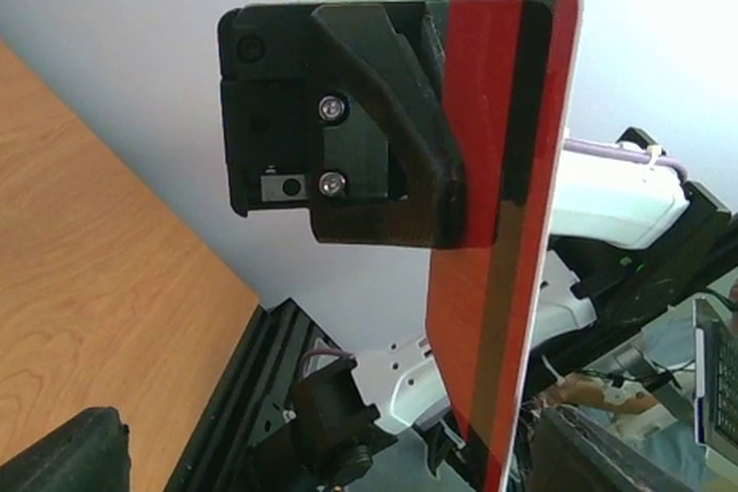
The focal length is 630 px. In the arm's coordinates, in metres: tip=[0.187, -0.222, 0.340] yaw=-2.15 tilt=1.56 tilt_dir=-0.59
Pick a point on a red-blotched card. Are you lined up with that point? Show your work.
Red-blotched card: at (511, 23)
Going straight down, the gripper lands at: (326, 446)
Gap right in the picture ≈ -0.023 m (measured parallel to the ground, though from here the point appears right of the landing spot)
Gap up in the picture ≈ 0.022 m
Picture right, in the arm's axes = (cos(yaw), sin(yaw)) = (cos(-2.15), sin(-2.15)) = (-0.547, -0.837)
Picture up, in the arm's axes = (-sin(yaw), cos(yaw)) = (0.837, -0.547)
Move = gap right · picture right + gap up · picture up = -0.023 · (-0.547, -0.837) + 0.022 · (0.837, -0.547) = (0.031, 0.007) m
New position = tip + move = (0.187, -0.222) + (0.031, 0.007) = (0.218, -0.215) m
Distance to move = √(0.031² + 0.007²) = 0.032 m
Lined up (within 0.02 m)? 0.032 ≥ 0.02, so no
